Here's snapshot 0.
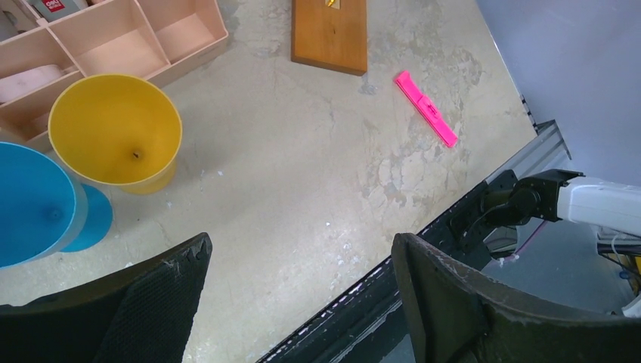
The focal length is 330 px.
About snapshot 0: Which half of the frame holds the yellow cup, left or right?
left
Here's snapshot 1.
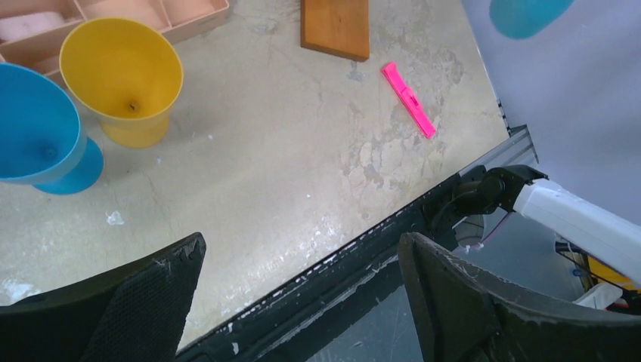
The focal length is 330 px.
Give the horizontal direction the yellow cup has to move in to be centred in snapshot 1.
right
